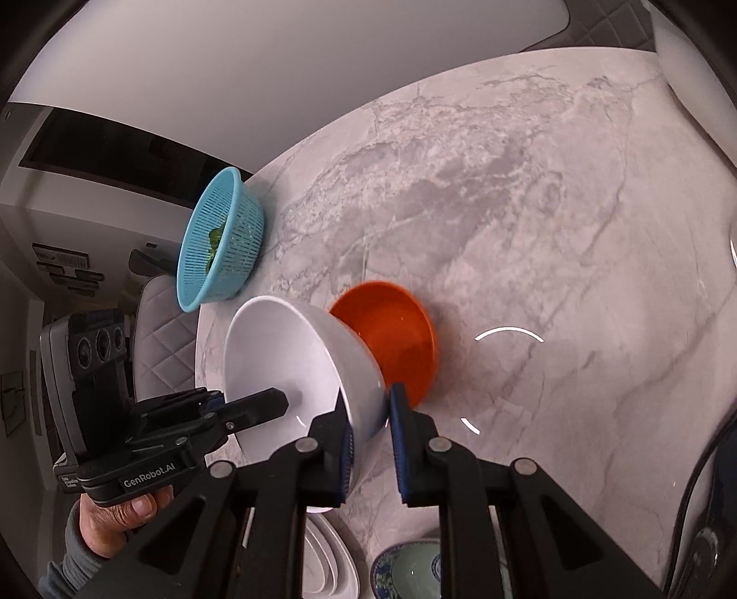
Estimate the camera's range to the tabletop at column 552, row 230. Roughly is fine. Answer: The tabletop at column 552, row 230 sits about 18 centimeters away.
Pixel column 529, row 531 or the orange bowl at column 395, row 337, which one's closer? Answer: Closer: pixel column 529, row 531
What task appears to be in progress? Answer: Tableware on a table appears to be being picked up and moved with hand-held grippers.
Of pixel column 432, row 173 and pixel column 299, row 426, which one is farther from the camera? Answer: That would be pixel column 432, row 173.
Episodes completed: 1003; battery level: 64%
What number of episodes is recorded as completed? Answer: The number of episodes recorded as completed is 1003.
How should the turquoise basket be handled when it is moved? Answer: It should be held by the rim and kept upright so that its contents do not spill.
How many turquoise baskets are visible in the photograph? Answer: There is one turquoise basket visible.
